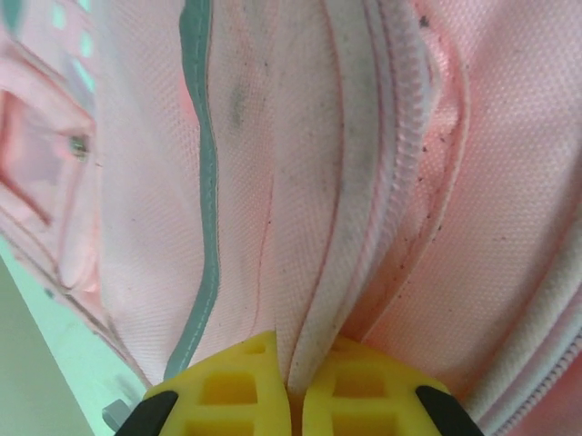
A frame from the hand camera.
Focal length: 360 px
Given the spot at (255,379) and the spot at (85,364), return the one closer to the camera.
It looks like the spot at (255,379) is nearer.
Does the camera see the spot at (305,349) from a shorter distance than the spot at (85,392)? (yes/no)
yes
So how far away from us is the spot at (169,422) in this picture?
Close to 5.4 centimeters.
